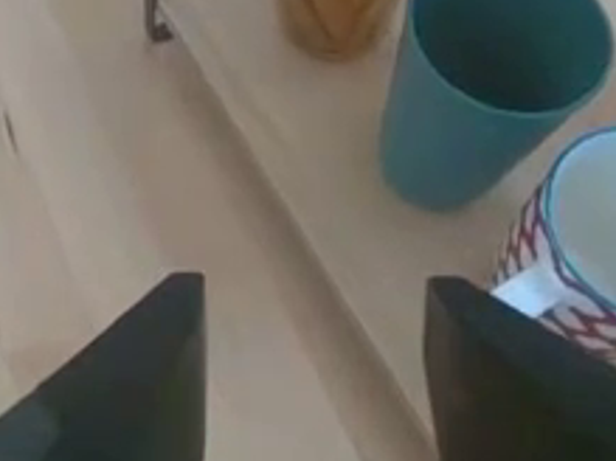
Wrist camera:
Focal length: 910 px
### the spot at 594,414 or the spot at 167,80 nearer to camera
The spot at 594,414.

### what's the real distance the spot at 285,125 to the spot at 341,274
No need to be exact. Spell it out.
Nine centimetres.

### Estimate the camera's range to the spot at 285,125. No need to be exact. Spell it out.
Forty-eight centimetres.

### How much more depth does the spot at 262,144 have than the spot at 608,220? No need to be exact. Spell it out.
Eleven centimetres.

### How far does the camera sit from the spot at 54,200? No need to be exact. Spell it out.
Forty-nine centimetres.

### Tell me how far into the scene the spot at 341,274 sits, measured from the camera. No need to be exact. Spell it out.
Forty-five centimetres.

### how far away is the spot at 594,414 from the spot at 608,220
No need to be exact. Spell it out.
Thirty centimetres.

